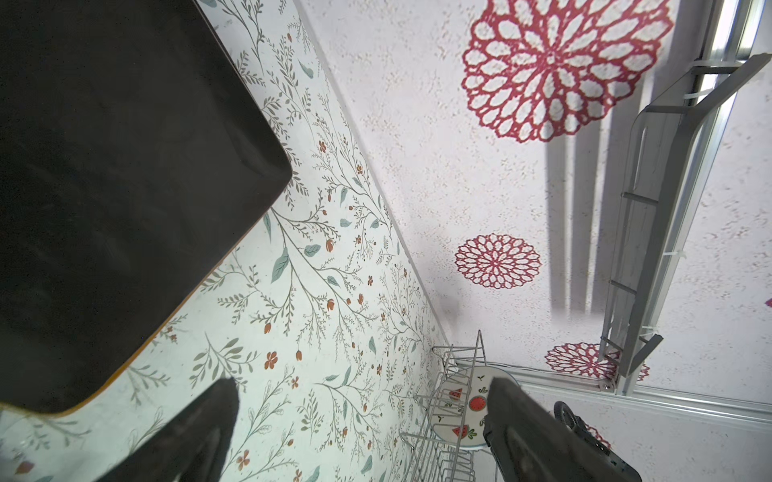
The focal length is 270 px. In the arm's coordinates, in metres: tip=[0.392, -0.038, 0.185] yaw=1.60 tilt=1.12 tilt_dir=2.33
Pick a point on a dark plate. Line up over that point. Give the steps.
Dark plate: pixel (105, 188)
Where the gripper would land: (142, 343)
Offset right in the image ≈ -0.043 m
Offset up in the image ≈ 0.084 m
Image right, in the arm's axes = (cos(yaw), sin(yaw)) = (cos(1.60), sin(1.60)) = (-0.029, 1.000)
Image up, in the arm's axes = (-sin(yaw), cos(yaw)) = (-1.000, -0.029)
Move = offset right · image right + offset up · image up = -0.043 · (-0.029, 1.000) + 0.084 · (-1.000, -0.029) = (-0.083, -0.045) m
Target = tip + move = (0.392, -0.038) + (-0.083, -0.045) = (0.309, -0.083) m
Length of the move = √((-0.083)² + (-0.045)²) = 0.094 m
Already lined up (within 0.02 m)? 0.094 ≥ 0.02, so no
